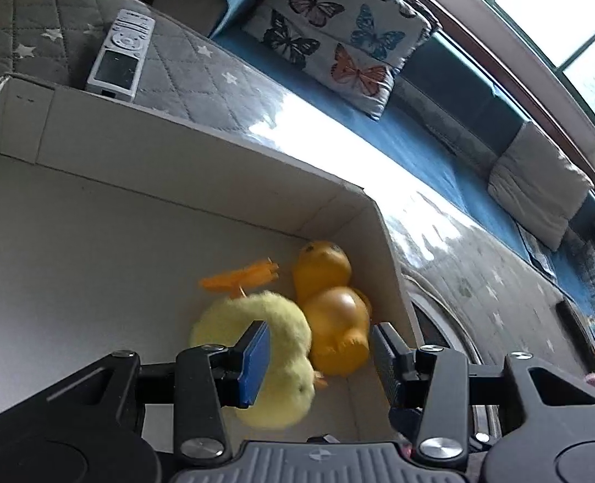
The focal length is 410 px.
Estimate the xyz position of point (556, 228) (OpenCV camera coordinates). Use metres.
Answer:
(1.369, -0.064, 1.858)

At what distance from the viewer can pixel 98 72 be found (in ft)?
0.993

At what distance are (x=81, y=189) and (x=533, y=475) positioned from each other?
27.5 centimetres

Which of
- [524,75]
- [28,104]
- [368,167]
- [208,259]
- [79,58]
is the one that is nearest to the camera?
[28,104]

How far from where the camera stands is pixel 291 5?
1301 millimetres

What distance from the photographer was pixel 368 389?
0.872 feet

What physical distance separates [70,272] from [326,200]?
188 millimetres

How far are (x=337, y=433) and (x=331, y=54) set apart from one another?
1382mm

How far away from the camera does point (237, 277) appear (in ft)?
0.749

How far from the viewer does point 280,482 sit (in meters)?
0.053

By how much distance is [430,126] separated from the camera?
1783mm

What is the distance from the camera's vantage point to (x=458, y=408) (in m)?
0.071

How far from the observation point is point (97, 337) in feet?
0.668

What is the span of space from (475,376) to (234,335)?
0.140m

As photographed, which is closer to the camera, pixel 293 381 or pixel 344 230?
pixel 293 381

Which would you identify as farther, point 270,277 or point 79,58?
point 79,58

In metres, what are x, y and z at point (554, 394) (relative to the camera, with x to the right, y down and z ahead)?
(0.056, 0.034, 0.073)

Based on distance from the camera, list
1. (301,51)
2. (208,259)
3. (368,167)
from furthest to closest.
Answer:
(301,51)
(368,167)
(208,259)

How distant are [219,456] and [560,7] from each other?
3027 millimetres

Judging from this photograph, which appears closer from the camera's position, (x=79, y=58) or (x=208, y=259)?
(x=208, y=259)

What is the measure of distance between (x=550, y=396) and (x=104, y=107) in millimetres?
243

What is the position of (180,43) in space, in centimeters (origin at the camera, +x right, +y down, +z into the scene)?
(-14.0, -23.1, 42.8)

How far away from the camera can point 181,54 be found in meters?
0.416
